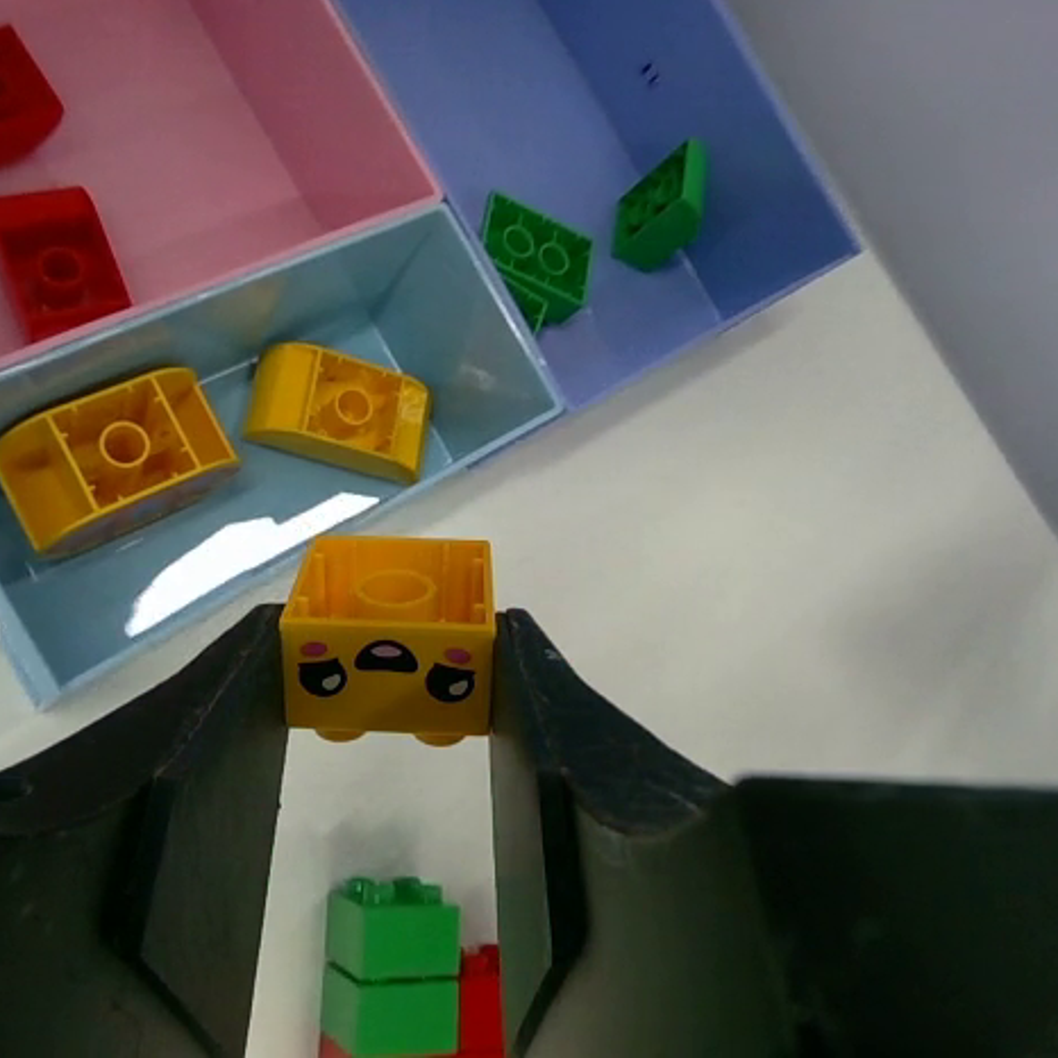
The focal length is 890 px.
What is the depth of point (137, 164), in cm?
30.2
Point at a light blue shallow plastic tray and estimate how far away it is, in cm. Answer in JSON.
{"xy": [407, 298], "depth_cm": 30.2}
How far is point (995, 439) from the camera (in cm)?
51.7
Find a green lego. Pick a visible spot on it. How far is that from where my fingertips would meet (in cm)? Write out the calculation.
Where the fingertips would meet: pixel (382, 627), depth ≈ 14.9 cm
Green lego: pixel (659, 216), depth ≈ 35.5 cm
Ahead = object depth - fingertip depth = 35.5 - 14.9 = 20.6 cm
Right of the fingertips ≈ 10.3 cm
Down from the fingertips ≈ -14.1 cm
Distance = sqrt(ahead^2 + right^2 + down^2) = sqrt(20.6^2 + 10.3^2 + (-14.1)^2) = 27.0 cm
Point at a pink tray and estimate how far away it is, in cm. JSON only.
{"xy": [230, 132], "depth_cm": 31.9}
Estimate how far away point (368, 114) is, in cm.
27.3
